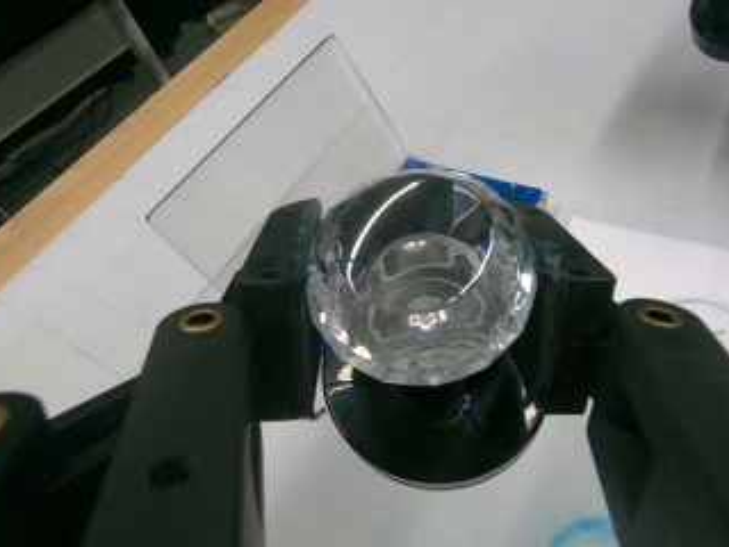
> Along the viewing direction, how far away is the surface at 422,354? Answer in a sentence.
The surface at 422,354 sits about 8.7 cm away.
> From where this photo was taken, how far away is the surface at 67,393? Tell me briefly.
Looks like 27.8 cm.
> Between the surface at 395,64 and the surface at 433,137, which is further from where the shot was taken? Answer in a sentence.
I think the surface at 395,64.
> need distance the surface at 67,393 to the surface at 115,46
Tell me briefly.
Best guess: 167.7 cm.
> What distance is the surface at 110,235 from the camera at? Tell me briefly.
Maybe 35.2 cm.
> How far does the surface at 315,67 lie from the point of view of this shot? Tell me briefly.
25.2 cm from the camera.
> How much is the distance from the surface at 433,137 to the surface at 315,67? Answer in a sentence.
It's about 10.9 cm.
